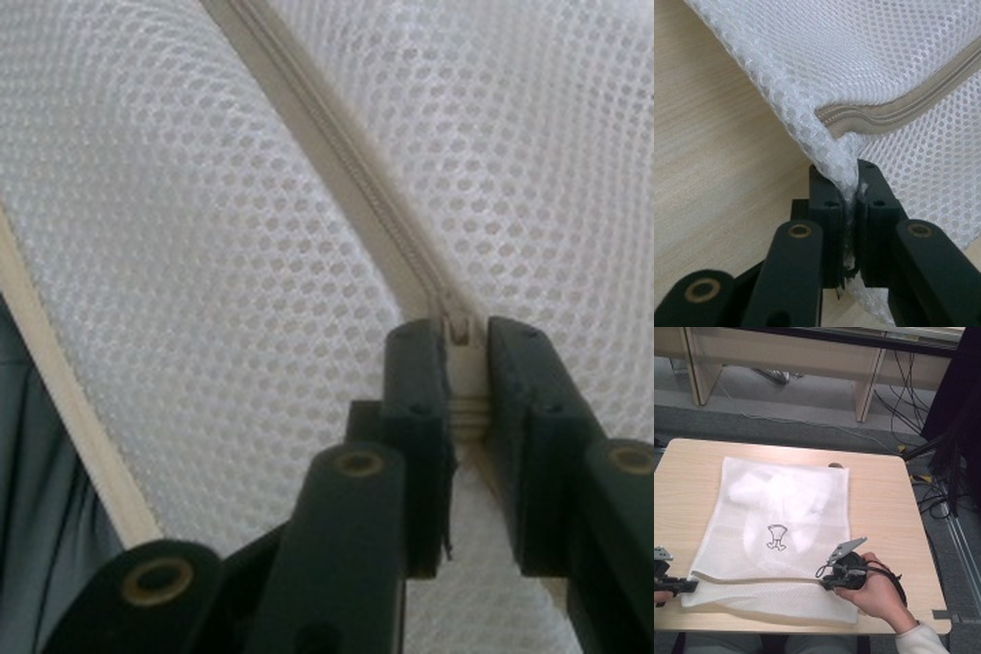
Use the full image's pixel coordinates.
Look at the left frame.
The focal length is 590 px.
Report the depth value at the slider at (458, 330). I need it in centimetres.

~10.5 cm.

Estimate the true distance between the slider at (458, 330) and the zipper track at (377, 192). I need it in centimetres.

~3.8 cm.

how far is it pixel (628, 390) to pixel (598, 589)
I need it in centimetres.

~6.2 cm.

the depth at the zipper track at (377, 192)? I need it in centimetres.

~12.6 cm.

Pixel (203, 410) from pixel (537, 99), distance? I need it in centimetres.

~10.9 cm.

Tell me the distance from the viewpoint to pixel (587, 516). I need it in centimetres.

~6.5 cm.

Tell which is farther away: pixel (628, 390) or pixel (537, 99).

Pixel (537, 99).

